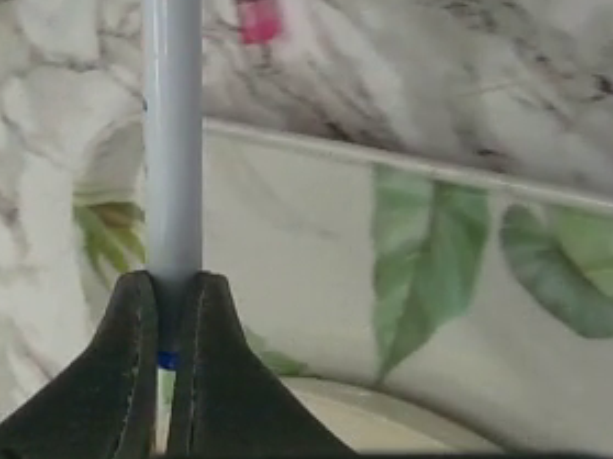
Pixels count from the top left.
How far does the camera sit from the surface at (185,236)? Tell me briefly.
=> From where the picture was taken, the surface at (185,236) is about 5.5 in away.
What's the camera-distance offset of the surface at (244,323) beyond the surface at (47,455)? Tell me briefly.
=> The surface at (244,323) is farther from the camera than the surface at (47,455) by 7.6 in.
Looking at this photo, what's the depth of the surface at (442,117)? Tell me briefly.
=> From where the picture was taken, the surface at (442,117) is about 8.3 in away.
